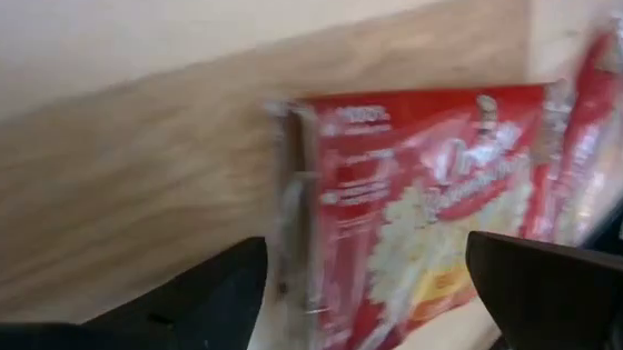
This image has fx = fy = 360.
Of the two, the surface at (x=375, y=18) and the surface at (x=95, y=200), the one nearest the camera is the surface at (x=95, y=200).
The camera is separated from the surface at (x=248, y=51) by 83 millimeters.
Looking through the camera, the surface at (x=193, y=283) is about 78 millimeters away.
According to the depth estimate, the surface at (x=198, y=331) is 71 millimeters from the camera.
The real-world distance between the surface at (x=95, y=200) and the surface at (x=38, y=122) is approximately 17 millimeters.
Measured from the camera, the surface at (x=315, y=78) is 95 millimeters away.
